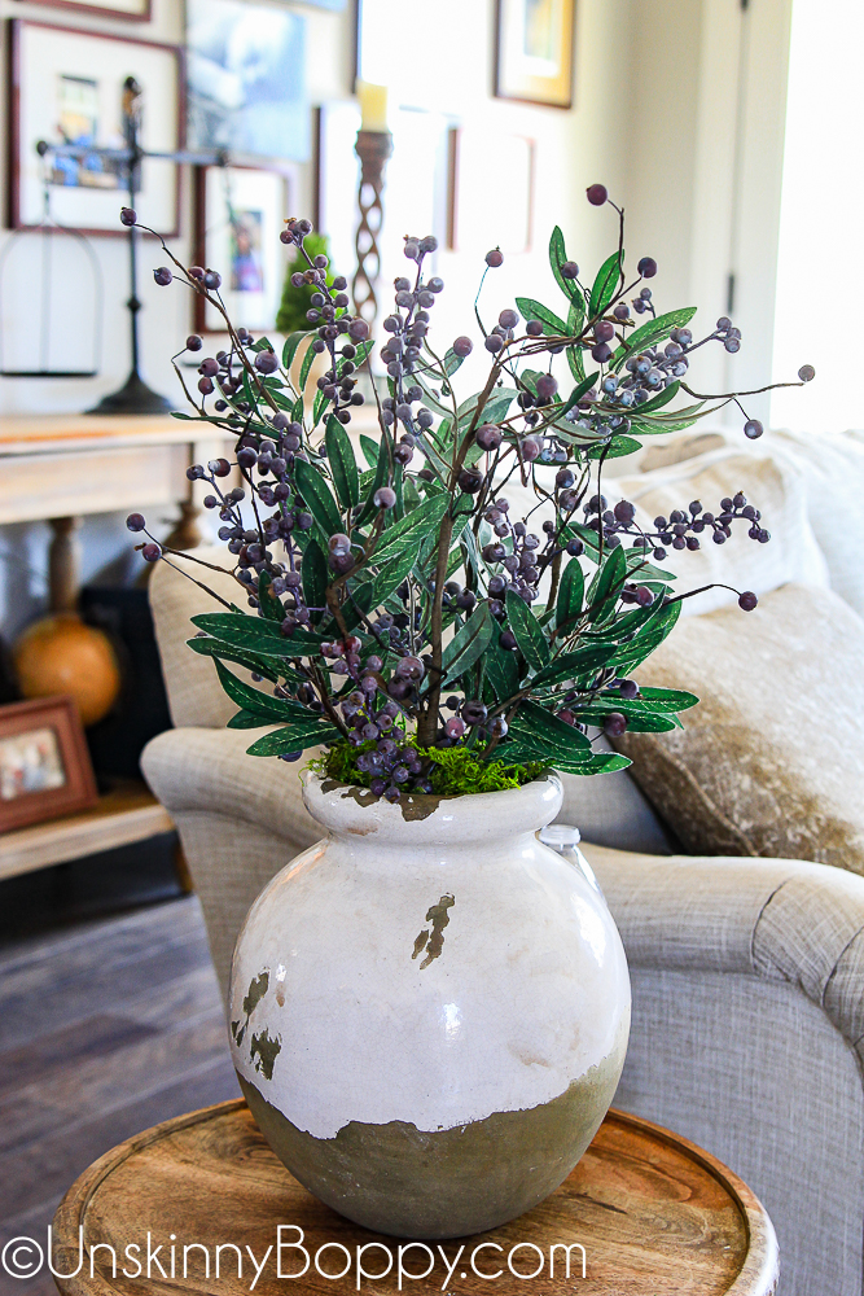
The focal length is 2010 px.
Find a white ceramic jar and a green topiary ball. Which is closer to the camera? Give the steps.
White ceramic jar: at (429, 1010), depth ≈ 143.1 cm
Green topiary ball: at (303, 293), depth ≈ 311.6 cm
Depths: 143.1 < 311.6
Closer to the camera: white ceramic jar
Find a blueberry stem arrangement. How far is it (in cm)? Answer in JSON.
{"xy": [442, 533], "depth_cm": 142.5}
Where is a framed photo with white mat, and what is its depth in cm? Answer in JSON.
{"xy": [87, 117], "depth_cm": 302.2}
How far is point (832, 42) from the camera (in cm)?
376.0
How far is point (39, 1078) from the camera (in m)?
2.493
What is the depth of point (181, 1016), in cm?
265.3
